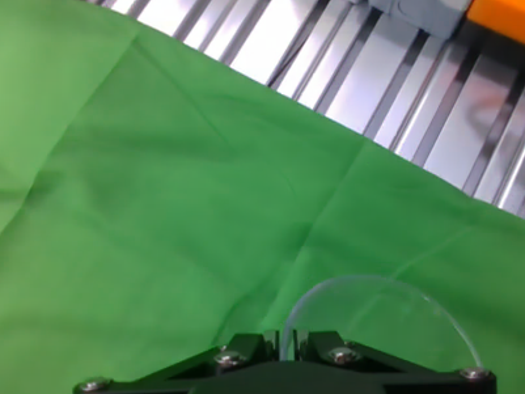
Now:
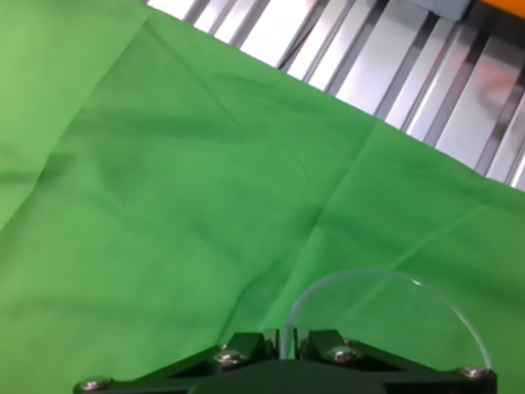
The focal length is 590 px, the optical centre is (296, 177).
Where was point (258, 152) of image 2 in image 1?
[246, 171]
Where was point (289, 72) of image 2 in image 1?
[279, 90]
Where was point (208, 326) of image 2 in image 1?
[196, 344]
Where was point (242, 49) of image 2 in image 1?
[232, 66]
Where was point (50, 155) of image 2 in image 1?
[39, 172]
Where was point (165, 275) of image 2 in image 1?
[152, 294]
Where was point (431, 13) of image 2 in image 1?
[421, 31]
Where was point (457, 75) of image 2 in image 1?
[446, 93]
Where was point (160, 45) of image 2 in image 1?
[149, 61]
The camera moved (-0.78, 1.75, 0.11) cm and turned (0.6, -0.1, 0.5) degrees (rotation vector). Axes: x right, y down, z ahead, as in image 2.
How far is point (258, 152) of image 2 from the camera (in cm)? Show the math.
In image 1: (246, 171)
Lens distortion: small
Without the rotation = (246, 171) rotated by (-0.6, 0.1, -0.5) degrees = (247, 178)
Parallax in y = 178 - 152 = 26 px
Pixels from centre = 178 - 177 = 1 px
Depth = (focal length * move down - pixels from centre * move ahead) / parallax = (590 * 1.75 - 1 * 0.11) / 26 = (1032.5 - 0.11) / 26 = 1032.39 / 26 = 39.7 cm
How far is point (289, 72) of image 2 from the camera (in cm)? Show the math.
In image 1: (279, 90)
Lens distortion: small
Without the rotation = (279, 90) rotated by (-0.6, 0.1, -0.5) degrees = (279, 96)
Parallax in y = 96 - 72 = 24 px
Pixels from centre = 96 - 177 = -81 px
Depth = (focal length * move down - pixels from centre * move ahead) / parallax = (590 * 1.75 - (-81) * 0.11) / 24 = (1032.5 - (-8.91)) / 24 = 1041.41 / 24 = 43.4 cm
